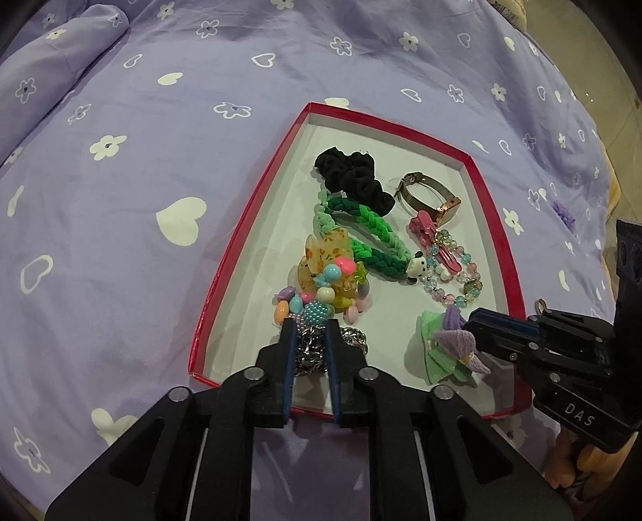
Which is the more distant of the spot at <407, 196> and the purple bedspread seen at <133, 200>? -> spot at <407, 196>
Depth reading at the spot at <445, 306>, in centimeters? Just the number. -> 15.9
What distance separates the spot at <174, 278> from the camera, in centimeters? Just the number. -> 13.4
Which is nearest the camera out of the spot at <336, 123> and the spot at <438, 87>? -> spot at <336, 123>
what depth is the spot at <246, 78> at
I need it in centimeters. Just the number. -> 25.7
Report the point-to-point distance between the spot at <407, 196> and the purple bedspread seen at <133, 200>. I need it in centimeters. Just the number. -> 22.8
Less than 6 cm between the lens and the spot at <171, 281>? -> nope
Length of the straight line joining the spot at <246, 78> and the spot at <438, 87>, in centimeters? Just the number. -> 35.3
